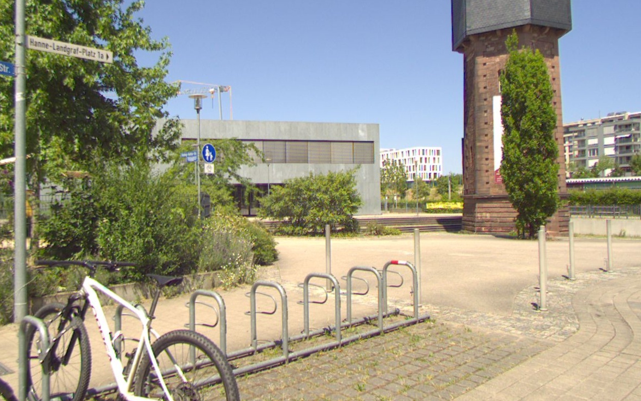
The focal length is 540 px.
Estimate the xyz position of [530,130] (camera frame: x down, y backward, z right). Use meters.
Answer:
(-2.24, -18.91, 6.87)

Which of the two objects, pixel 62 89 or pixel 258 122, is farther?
pixel 258 122

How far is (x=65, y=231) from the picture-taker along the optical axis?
7.42 metres

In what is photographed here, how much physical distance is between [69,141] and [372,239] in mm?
12190

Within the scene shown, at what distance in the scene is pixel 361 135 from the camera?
51.0 m

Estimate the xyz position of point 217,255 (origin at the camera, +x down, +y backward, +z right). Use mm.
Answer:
(840, -8579, -1656)

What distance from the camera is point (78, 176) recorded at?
7.66 m

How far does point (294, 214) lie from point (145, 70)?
498 inches

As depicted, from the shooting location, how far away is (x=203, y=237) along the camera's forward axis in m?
8.78

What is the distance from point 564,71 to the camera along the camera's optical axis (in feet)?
113

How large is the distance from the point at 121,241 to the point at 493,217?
29.6 metres

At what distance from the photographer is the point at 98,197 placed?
7.64 m

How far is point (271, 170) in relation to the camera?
47.7 m

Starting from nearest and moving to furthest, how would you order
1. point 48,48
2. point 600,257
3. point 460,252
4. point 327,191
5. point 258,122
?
point 48,48, point 600,257, point 460,252, point 327,191, point 258,122

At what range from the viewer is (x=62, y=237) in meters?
7.41

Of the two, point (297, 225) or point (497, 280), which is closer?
point (497, 280)

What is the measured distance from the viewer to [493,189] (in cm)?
3420

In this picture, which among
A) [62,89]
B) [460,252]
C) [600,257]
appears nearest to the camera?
[62,89]

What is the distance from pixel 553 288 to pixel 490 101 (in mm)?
27323

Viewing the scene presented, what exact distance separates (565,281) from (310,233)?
1350 cm

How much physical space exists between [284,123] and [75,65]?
39.3 metres

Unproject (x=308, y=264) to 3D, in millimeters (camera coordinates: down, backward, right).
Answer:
(1322, -11807, -284)
